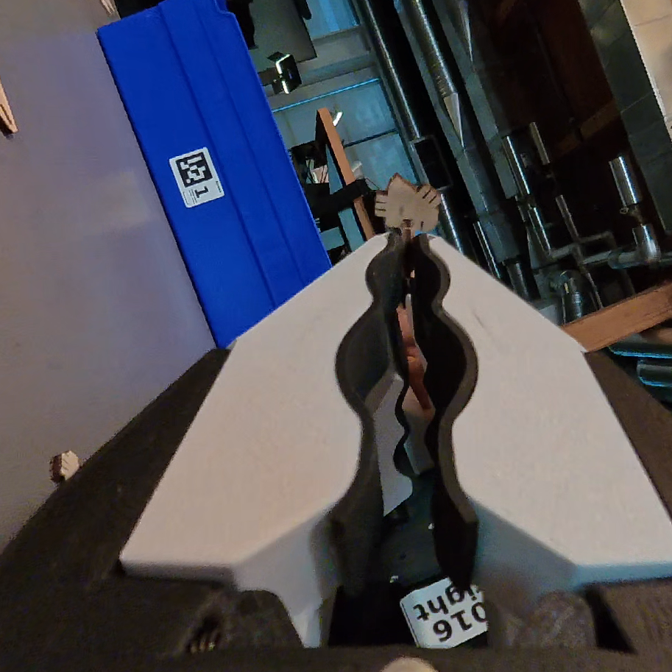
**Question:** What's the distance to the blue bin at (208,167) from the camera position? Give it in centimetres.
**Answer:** about 46.6 centimetres

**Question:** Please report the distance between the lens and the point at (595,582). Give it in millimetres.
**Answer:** about 62 millimetres

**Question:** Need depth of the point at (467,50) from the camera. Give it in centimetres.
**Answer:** about 466.6 centimetres

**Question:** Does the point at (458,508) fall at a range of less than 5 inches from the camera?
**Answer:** yep

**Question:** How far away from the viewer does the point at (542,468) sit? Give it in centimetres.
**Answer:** about 7.4 centimetres

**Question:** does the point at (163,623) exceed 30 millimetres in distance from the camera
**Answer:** yep

